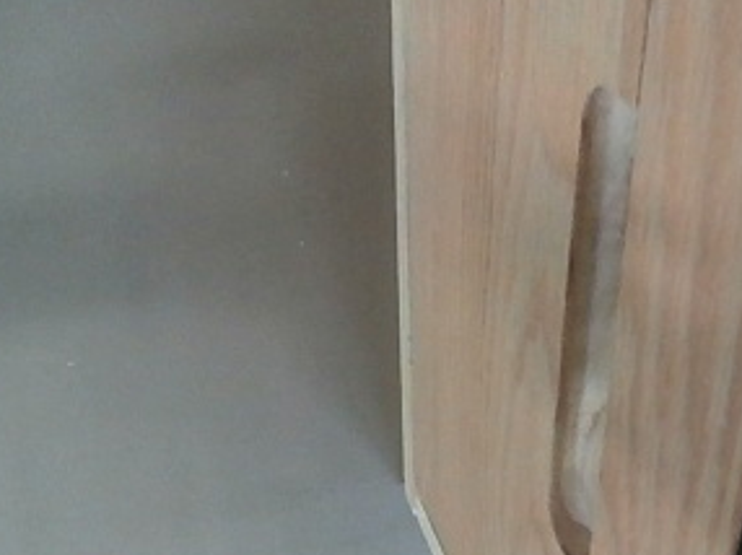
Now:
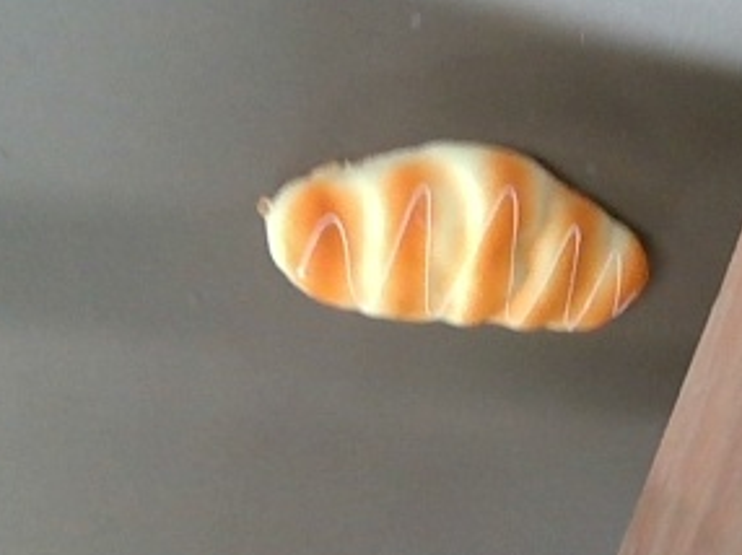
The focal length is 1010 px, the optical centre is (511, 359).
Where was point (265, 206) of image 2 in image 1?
out of view
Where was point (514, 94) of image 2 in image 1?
out of view
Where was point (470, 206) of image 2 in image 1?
out of view
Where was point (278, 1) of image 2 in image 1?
out of view
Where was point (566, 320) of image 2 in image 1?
out of view
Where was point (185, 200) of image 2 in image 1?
out of view
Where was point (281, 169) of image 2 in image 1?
out of view
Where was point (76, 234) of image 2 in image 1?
out of view
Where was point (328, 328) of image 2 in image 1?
out of view
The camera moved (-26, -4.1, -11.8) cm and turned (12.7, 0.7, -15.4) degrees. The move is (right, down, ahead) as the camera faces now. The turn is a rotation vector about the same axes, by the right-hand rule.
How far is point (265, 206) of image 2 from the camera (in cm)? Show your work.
Same point in image 1: out of view, so can't triangulate
Depth ≈ 34.3 cm
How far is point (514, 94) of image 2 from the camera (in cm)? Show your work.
Same point in image 1: out of view, so can't triangulate
Depth ≈ 34.9 cm
